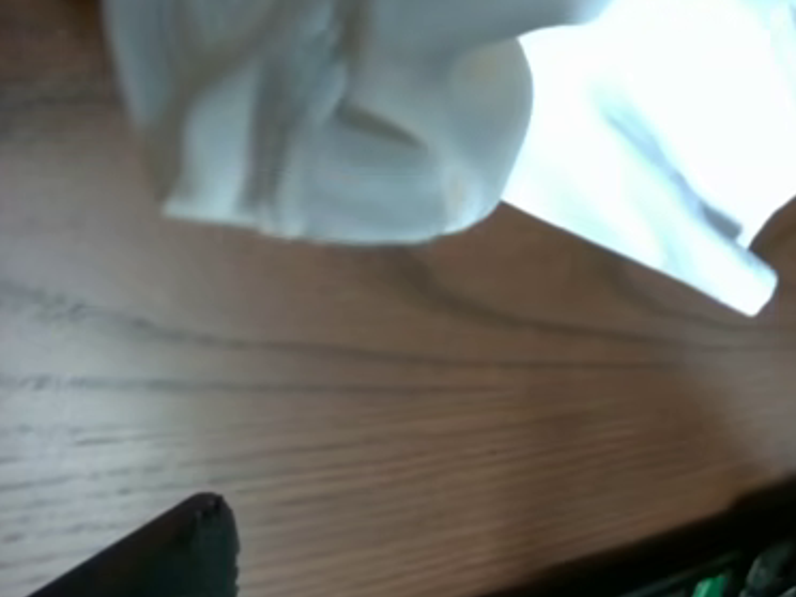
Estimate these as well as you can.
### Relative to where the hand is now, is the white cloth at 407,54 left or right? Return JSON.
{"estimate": "left"}

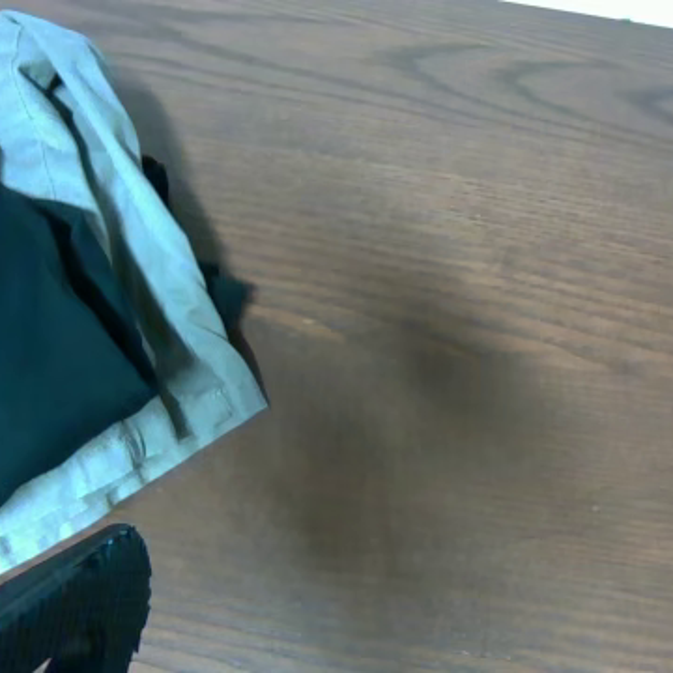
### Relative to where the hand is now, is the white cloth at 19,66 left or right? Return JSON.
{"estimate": "left"}

